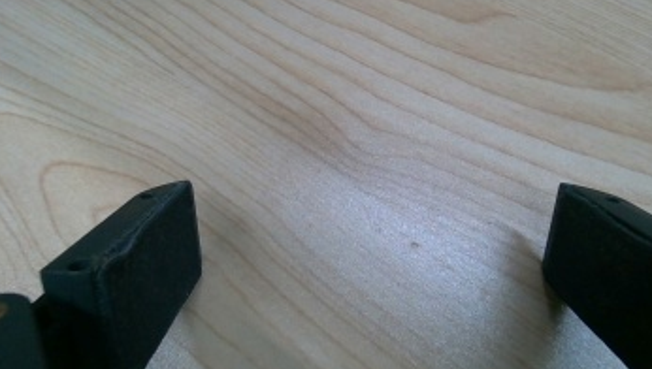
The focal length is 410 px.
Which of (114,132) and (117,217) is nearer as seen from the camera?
(117,217)

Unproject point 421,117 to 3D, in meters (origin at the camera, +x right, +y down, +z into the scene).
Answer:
(0.028, -0.020, 0.119)

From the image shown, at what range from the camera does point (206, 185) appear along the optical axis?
0.111m

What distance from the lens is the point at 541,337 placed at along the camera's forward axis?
91mm

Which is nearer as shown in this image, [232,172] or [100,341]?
[100,341]

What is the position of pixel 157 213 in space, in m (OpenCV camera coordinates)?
(-0.030, 0.005, 0.075)

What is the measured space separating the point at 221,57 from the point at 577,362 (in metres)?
0.127

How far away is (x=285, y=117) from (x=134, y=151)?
4.3 cm

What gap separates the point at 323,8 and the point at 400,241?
0.282ft

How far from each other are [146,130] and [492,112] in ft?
0.331

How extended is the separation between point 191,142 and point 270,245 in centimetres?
3.9

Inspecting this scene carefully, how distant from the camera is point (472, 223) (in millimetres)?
104

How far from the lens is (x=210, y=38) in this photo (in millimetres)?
135

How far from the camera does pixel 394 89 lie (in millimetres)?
124

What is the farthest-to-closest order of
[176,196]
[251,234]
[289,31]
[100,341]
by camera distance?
[289,31] > [251,234] > [176,196] > [100,341]

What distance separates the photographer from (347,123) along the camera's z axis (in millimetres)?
119

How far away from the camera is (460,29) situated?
135 millimetres

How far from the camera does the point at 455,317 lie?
94 millimetres

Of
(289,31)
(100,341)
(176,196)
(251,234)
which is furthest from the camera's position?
(289,31)

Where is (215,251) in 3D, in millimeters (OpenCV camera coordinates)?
(-27, 17, 103)

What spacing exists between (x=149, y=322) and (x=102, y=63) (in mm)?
96

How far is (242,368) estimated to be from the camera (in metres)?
0.090

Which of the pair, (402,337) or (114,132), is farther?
(114,132)
